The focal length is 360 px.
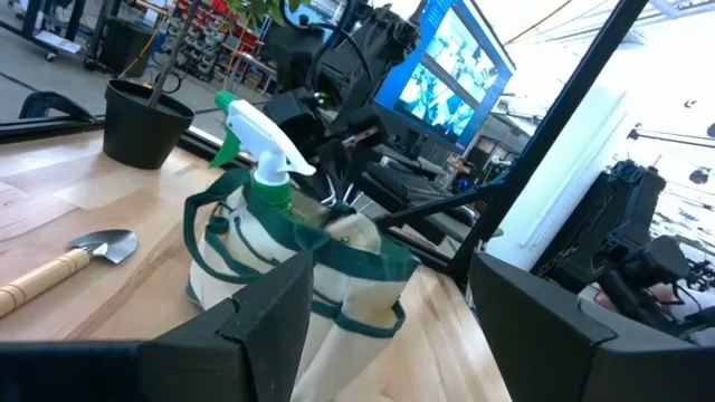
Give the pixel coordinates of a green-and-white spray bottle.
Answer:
(255, 141)

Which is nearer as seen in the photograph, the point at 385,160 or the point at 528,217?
the point at 385,160

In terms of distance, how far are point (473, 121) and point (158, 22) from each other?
3618mm

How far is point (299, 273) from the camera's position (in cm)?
8.8

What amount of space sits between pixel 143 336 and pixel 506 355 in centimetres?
28.8

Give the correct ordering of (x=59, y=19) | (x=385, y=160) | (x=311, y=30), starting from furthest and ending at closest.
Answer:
(x=59, y=19) > (x=385, y=160) > (x=311, y=30)

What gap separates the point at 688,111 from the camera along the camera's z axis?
339.9cm

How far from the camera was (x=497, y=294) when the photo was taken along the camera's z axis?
0.293ft

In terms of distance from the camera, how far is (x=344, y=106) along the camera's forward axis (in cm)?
45.6

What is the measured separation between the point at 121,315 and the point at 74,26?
4.043 meters

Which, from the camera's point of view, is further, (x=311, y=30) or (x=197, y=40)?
(x=197, y=40)

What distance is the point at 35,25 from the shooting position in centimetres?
286.9

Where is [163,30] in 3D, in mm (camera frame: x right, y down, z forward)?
(-1950, -1715, 3543)

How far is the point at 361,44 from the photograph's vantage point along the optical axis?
506mm

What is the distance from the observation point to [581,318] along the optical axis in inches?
2.59

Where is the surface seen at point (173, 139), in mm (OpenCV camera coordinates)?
(-272, -94, 523)

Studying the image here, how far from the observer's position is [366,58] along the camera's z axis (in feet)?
1.640

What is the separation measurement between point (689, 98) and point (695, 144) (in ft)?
1.427
